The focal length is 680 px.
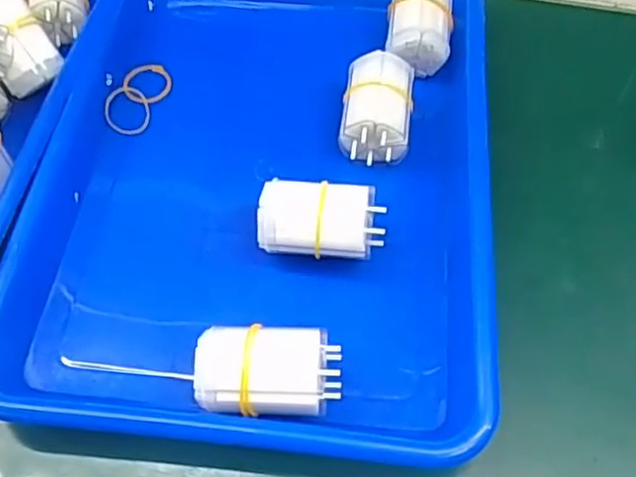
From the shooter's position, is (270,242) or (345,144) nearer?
(270,242)

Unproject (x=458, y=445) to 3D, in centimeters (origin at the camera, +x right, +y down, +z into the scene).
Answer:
(6.2, 9.1, 30.3)

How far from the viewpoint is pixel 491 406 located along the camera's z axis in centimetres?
30.6

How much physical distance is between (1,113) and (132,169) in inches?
3.53

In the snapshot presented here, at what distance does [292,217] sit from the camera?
1.136 feet

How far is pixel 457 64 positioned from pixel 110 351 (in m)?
0.266

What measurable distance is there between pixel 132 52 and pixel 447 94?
208 mm

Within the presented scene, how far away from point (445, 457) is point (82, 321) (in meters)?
0.195

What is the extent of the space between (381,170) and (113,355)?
18.0cm

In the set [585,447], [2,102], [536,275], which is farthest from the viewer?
[2,102]

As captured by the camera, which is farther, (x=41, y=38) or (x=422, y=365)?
(x=41, y=38)

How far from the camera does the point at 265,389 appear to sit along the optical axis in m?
0.300

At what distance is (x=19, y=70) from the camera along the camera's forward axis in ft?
1.317

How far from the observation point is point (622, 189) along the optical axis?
40.0 cm

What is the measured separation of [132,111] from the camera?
42.7 cm

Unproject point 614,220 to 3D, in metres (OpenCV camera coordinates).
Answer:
(0.169, -0.011, 0.390)

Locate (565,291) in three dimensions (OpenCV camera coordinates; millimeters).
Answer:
(133, 28, 370)

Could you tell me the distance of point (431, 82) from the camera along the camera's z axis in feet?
1.416

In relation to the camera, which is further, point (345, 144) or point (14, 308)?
point (345, 144)

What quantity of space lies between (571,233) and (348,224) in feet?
0.437

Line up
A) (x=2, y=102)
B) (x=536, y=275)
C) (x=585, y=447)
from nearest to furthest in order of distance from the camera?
(x=585, y=447) → (x=536, y=275) → (x=2, y=102)

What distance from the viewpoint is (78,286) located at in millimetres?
366

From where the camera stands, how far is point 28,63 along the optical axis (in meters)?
0.404
